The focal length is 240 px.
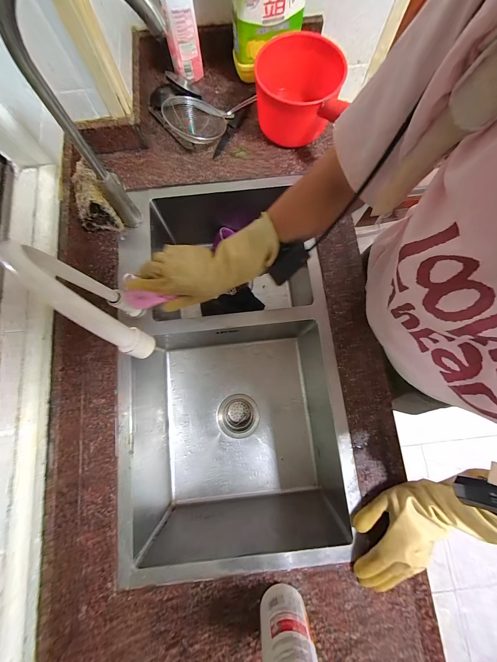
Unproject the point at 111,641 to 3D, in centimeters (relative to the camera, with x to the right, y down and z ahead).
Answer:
(-21.6, 49.0, 37.2)

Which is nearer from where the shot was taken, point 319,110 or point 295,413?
point 319,110

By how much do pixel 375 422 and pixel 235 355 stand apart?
0.360 meters

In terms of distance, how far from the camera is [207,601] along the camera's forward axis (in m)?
0.379

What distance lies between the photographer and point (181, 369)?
64.1 cm

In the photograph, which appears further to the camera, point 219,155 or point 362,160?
point 219,155

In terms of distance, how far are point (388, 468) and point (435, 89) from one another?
19.47 inches

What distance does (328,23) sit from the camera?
565mm

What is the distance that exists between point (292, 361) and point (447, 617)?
144.7cm

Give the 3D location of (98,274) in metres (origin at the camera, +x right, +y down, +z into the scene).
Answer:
(-0.304, -0.115, 0.478)

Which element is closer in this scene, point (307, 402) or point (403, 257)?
point (403, 257)

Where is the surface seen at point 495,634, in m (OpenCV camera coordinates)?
(1.084, 1.335, 1.034)

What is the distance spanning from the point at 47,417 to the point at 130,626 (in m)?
0.359

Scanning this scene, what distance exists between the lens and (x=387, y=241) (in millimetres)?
375

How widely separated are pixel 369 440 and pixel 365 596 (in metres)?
0.237

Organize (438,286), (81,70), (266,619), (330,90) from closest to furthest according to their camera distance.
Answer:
(438,286)
(266,619)
(81,70)
(330,90)

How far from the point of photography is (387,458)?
1.367ft

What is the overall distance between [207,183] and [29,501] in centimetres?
64.2

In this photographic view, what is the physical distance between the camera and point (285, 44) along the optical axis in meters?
0.476

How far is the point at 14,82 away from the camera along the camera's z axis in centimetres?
36.5

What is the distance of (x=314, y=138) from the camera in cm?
53.8

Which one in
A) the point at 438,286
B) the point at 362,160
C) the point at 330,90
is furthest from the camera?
the point at 330,90

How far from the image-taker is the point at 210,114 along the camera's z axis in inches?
22.13
